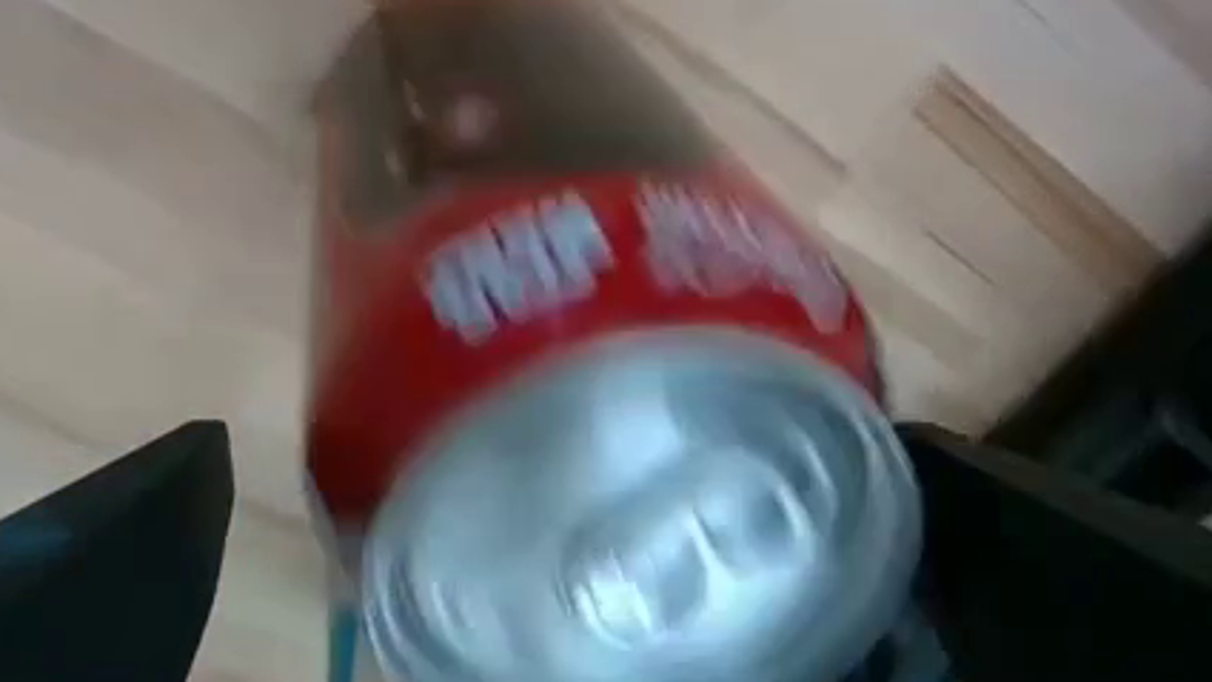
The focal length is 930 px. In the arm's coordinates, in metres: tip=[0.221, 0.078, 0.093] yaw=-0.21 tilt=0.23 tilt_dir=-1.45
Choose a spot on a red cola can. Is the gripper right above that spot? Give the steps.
Red cola can: at (608, 472)
Spot straight below the gripper: (582, 469)
Error right in the picture ~ -0.002 m
Error up in the picture ~ 0.017 m
Picture right, in the arm's axes = (cos(yaw), sin(yaw)) = (cos(-0.21), sin(-0.21)) = (0.978, -0.208)
Picture up, in the arm's axes = (-sin(yaw), cos(yaw)) = (0.208, 0.978)
Move = error right * picture right + error up * picture up = -0.002 * (0.978, -0.208) + 0.017 * (0.208, 0.978) = (0.002, 0.017) m
New position = tip + move = (0.221, 0.078) + (0.002, 0.017) = (0.223, 0.095) m
Length of the move = sqrt(0.002**2 + 0.017**2) = 0.017 m
Lined up (within 0.02 m)? 0.017 < 0.02, so yes
